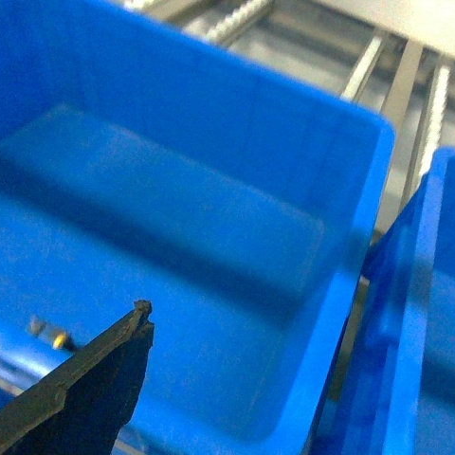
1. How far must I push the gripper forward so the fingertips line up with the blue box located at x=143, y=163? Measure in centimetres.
38.0
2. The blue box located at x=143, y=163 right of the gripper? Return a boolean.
False
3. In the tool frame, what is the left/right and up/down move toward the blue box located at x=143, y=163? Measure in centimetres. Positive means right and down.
[-17.4, 9.0]
